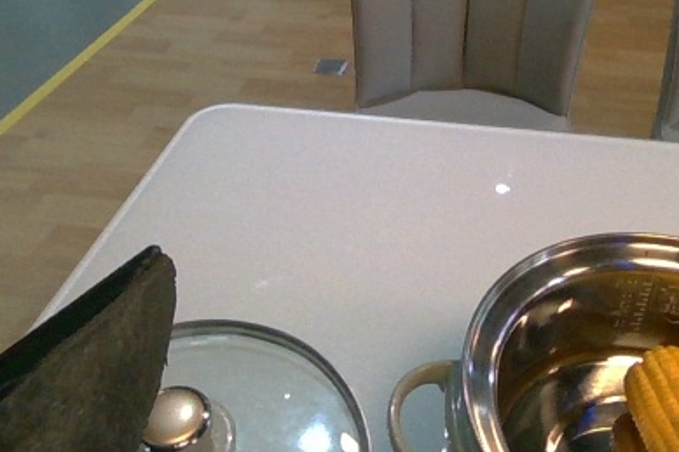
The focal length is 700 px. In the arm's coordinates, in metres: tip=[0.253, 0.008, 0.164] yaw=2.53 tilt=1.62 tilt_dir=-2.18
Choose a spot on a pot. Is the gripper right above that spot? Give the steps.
Pot: pixel (484, 414)
Where the gripper would land: below the picture
Gap right in the picture: about 0.041 m
Gap up in the picture: about 0.162 m
Picture right, in the arm's axes = (cos(yaw), sin(yaw)) = (cos(2.53), sin(2.53)) = (-0.819, 0.574)
Picture up, in the arm's axes = (-sin(yaw), cos(yaw)) = (-0.574, -0.819)
Move = gap right * picture right + gap up * picture up = 0.041 * (-0.819, 0.574) + 0.162 * (-0.574, -0.819) = (-0.127, -0.109) m
Target = tip + move = (0.253, 0.008) + (-0.127, -0.109) = (0.126, -0.101) m
Length of the move = sqrt((-0.127)^2 + (-0.109)^2) = 0.167 m
Lined up (within 0.02 m)? 0.167 >= 0.02, so no
